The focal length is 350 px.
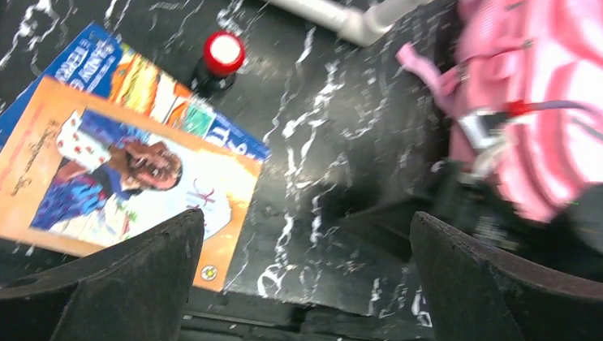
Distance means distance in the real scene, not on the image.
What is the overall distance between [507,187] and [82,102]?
0.43 metres

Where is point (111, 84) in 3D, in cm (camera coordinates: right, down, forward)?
(-16.7, -7.5, 31.3)

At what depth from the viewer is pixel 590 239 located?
8.31 inches

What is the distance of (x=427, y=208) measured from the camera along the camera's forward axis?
0.970 ft

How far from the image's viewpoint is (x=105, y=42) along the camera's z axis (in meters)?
0.32

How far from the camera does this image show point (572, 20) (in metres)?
0.40

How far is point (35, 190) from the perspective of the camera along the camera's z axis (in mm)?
278

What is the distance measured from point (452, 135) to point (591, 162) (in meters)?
0.16

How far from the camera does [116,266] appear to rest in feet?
0.28

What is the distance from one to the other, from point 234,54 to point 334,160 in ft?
0.56

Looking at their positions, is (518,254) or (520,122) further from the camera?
(520,122)

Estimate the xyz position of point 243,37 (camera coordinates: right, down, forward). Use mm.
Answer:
(-64, -146, 390)

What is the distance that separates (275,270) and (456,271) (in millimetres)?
295

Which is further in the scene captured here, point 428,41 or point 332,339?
point 428,41

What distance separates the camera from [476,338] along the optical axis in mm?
89

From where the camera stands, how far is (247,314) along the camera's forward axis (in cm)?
36.4

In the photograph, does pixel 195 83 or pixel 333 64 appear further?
pixel 333 64
